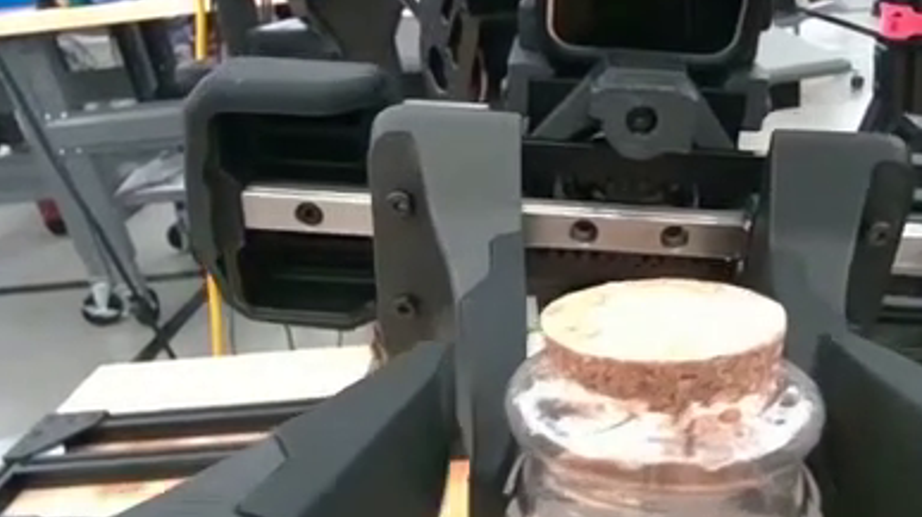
Of the right or left border of the picture, which does the jar sit away from?
a: left
b: right
a
In normalised coordinates running from -1 at the left edge to +1 at the right edge, is the cork stopper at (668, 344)'s horizontal coordinate positive or negative?
a: negative
b: positive
b
